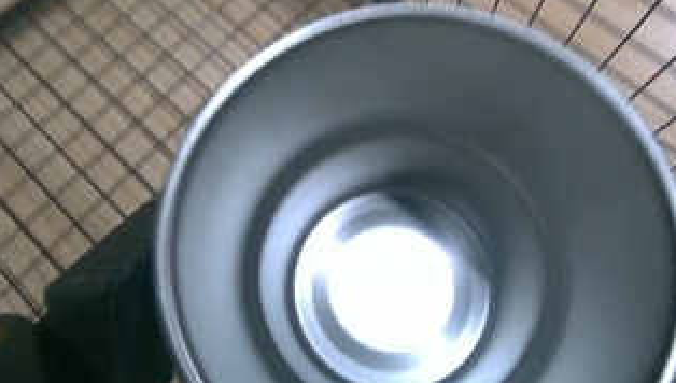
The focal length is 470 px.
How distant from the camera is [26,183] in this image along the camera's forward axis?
17.3 cm

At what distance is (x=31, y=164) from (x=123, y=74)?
0.046m

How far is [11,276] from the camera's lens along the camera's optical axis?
163mm

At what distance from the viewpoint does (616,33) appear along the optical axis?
0.181 m

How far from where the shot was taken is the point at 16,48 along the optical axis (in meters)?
0.191

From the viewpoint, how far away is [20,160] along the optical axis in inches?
6.92

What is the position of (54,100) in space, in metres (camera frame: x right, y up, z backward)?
(-0.107, 0.035, -0.183)

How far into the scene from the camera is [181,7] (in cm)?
19.3

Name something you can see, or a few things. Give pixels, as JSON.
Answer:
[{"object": "metal cup", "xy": [418, 248]}]

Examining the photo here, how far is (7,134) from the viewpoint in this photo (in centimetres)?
17.9

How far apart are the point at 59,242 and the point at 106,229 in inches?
0.66

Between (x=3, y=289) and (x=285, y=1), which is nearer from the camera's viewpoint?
(x=3, y=289)

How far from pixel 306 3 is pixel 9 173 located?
127 millimetres

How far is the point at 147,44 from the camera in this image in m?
0.188

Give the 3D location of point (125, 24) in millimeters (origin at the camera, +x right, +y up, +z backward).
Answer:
(-85, 67, -192)

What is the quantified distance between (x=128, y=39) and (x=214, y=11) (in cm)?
3.6
